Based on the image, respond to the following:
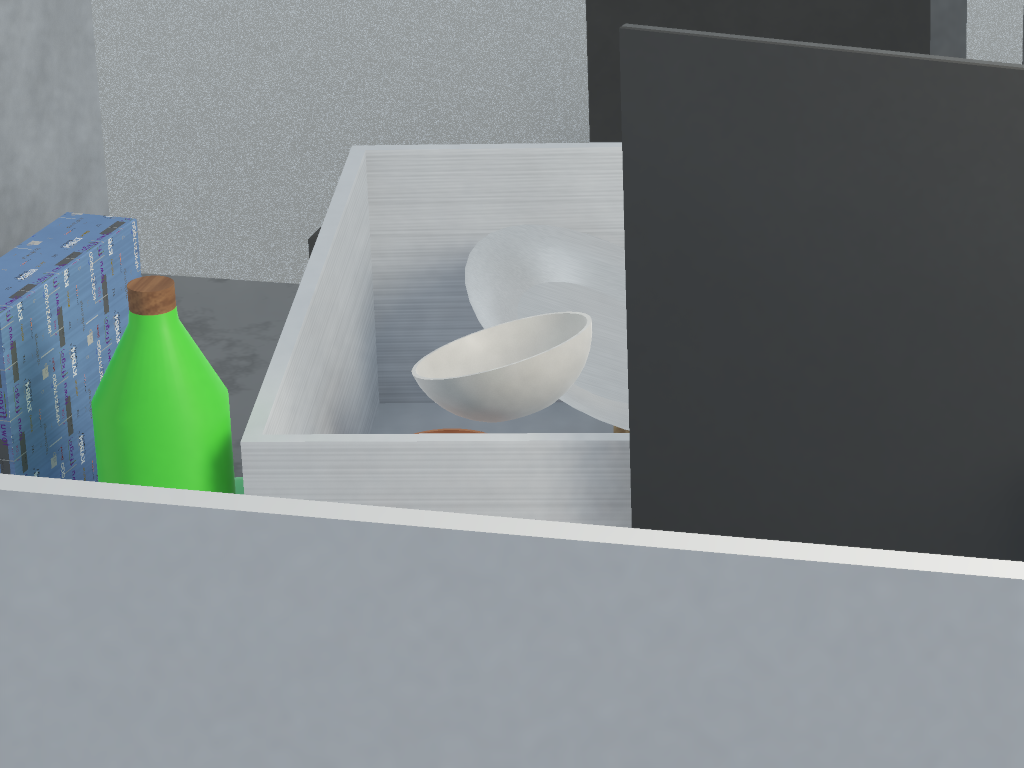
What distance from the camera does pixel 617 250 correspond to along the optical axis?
2.656 metres

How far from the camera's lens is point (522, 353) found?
8.108 feet

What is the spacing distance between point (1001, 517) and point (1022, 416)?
0.219ft

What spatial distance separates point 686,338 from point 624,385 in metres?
0.515

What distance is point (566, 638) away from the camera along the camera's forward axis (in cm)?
173.9

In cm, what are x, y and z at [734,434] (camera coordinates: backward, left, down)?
(-203.8, -13.4, 3.1)

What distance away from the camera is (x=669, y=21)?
5464 millimetres

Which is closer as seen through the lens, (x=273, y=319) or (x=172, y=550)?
(x=172, y=550)

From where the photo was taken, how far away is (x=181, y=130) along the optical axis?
609.2 centimetres

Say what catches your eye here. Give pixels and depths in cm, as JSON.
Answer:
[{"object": "bowl", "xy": [513, 383], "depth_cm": 235.6}]

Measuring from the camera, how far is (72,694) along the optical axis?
1.839 m

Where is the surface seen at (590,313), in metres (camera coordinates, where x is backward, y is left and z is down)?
(-2.597, -0.060, -0.054)

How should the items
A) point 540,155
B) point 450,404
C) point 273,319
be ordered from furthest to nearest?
1. point 273,319
2. point 540,155
3. point 450,404

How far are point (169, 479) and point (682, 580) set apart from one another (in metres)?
0.533

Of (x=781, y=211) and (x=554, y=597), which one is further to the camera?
(x=781, y=211)

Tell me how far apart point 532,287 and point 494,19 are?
4155mm

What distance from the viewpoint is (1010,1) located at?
667.7 cm

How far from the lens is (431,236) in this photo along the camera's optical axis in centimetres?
269.5
